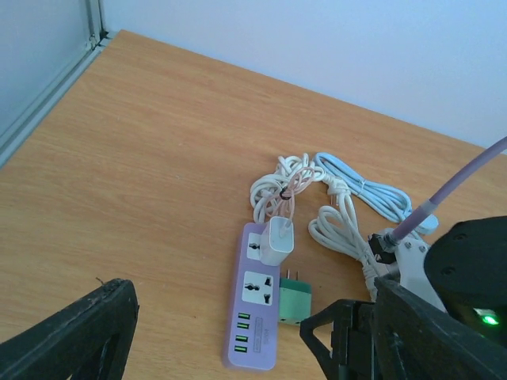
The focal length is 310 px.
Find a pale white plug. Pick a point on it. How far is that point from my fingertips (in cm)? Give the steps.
Where the fingertips would meet: pixel (253, 297), depth: about 9.5 cm
Pale white plug: pixel (277, 239), depth: about 33.2 cm
Forward = object depth - fingertip depth = 33.2 - 9.5 = 23.7 cm
Right of the fingertips: about 2.8 cm
Down from the fingertips: about 2.2 cm
Straight-line distance = sqrt(forward^2 + right^2 + down^2) = sqrt(23.7^2 + 2.8^2 + 2.2^2) = 24.0 cm
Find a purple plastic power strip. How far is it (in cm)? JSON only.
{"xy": [252, 328], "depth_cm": 31.5}
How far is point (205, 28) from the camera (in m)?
0.582
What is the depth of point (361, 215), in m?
0.482
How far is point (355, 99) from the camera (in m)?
0.653
